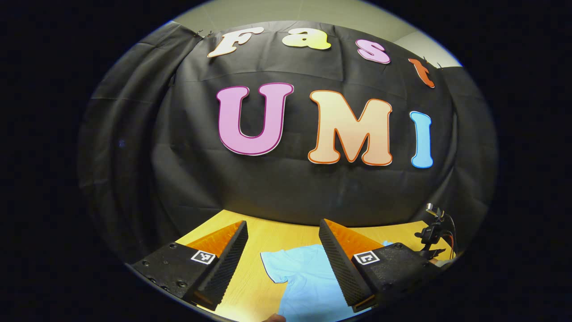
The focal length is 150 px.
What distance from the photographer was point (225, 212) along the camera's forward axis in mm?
584

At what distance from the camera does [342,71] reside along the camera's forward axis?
1.451 feet

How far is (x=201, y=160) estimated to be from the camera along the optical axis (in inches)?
21.20

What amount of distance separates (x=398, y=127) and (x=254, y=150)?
57.6 centimetres

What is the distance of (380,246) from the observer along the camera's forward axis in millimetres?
74

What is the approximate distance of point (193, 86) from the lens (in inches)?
19.47

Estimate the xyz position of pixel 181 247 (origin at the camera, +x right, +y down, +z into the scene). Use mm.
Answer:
(-73, 67, 61)

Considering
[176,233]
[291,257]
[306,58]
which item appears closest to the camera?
[291,257]

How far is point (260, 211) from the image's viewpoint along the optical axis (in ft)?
1.849

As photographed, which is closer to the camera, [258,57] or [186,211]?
[258,57]

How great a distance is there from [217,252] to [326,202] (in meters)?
0.493

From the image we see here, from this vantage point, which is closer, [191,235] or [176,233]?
[191,235]

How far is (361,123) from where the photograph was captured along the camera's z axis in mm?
443

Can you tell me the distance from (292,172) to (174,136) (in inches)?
23.21

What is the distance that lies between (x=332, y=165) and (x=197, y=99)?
0.665m

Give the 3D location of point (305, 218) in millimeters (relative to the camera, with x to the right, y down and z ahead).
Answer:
(81, 257, 542)

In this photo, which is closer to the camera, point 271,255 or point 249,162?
point 271,255

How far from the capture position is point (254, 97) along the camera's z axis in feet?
1.559

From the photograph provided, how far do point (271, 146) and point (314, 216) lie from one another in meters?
0.357

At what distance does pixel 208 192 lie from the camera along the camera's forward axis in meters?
0.570

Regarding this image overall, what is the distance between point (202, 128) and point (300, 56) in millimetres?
551

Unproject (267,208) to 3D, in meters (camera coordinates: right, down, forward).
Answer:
(-0.075, 0.210, 0.554)

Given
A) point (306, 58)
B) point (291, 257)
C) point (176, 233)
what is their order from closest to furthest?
point (291, 257) < point (306, 58) < point (176, 233)
